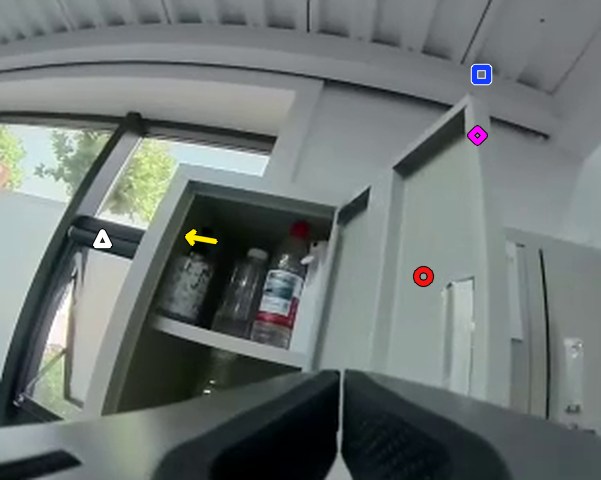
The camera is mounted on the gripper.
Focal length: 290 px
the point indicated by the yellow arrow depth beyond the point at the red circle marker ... 10.6 inches
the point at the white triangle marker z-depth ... 47.7 inches
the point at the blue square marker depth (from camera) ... 42.3 inches
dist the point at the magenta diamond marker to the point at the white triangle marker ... 56.8 inches
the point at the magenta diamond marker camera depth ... 7.4 inches
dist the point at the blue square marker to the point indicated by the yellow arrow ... 54.6 inches
